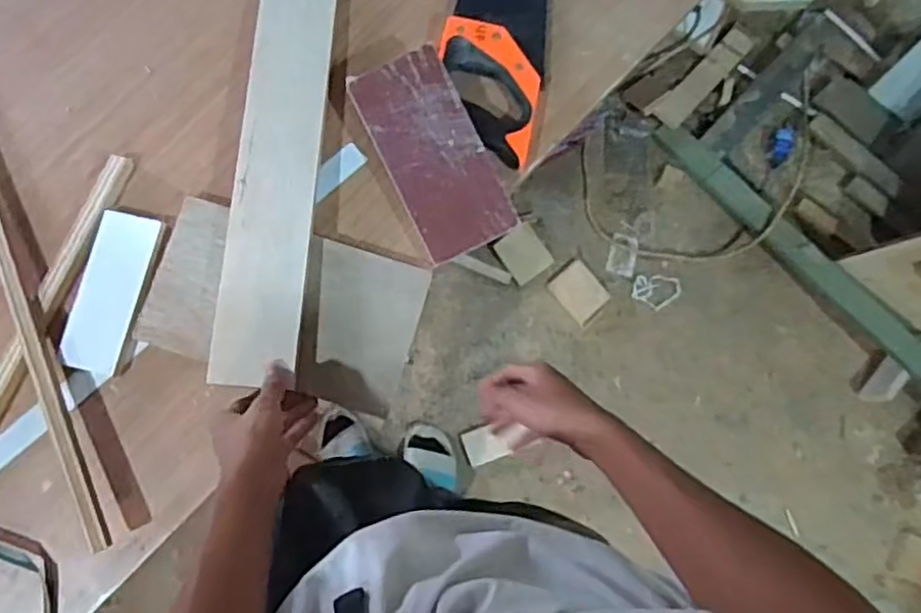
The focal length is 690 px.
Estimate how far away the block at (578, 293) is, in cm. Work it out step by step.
Opposite edges: (559, 271), (597, 314)
Physical size ≈ 12.1 cm
Size in pixels = √((597 − 559)² + (314 − 271)²) = 57 px
Depth = focal length × physical size / size in pixels = 690 × 12.1 / 57 = 146.5 cm
